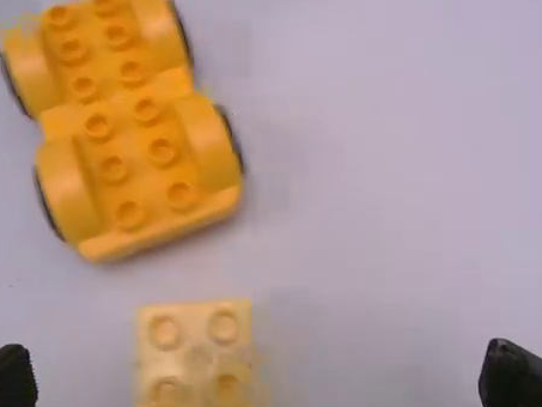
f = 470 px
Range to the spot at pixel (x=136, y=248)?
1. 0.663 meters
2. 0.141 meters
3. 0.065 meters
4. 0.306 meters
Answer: 2.
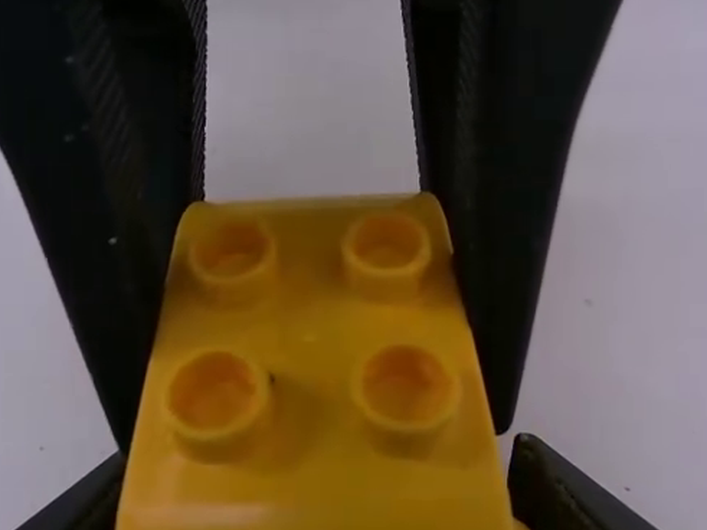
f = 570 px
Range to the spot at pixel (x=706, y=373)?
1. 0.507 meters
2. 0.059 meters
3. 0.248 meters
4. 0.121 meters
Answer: 4.
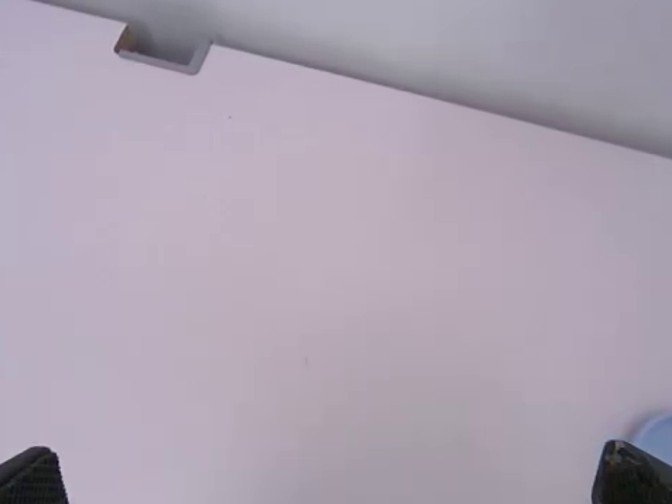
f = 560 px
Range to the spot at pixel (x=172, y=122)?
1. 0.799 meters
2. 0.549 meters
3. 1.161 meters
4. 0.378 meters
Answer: 4.
